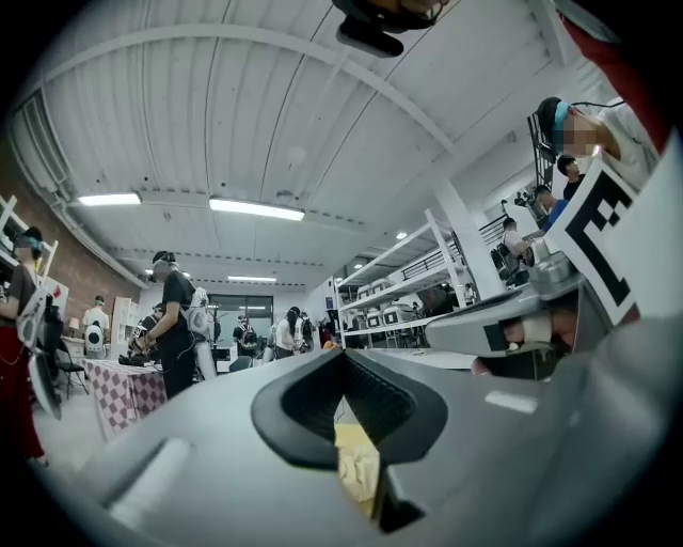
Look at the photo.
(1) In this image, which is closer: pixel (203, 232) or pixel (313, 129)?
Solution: pixel (313, 129)
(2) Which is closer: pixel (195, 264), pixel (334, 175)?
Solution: pixel (334, 175)
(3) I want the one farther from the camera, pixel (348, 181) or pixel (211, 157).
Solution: pixel (348, 181)
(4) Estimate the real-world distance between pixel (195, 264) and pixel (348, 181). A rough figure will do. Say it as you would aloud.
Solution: three hundred ninety-six centimetres
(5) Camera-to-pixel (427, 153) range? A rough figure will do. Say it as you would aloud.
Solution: one hundred sixty-seven centimetres
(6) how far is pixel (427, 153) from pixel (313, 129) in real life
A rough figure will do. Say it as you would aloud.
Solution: one hundred forty-six centimetres
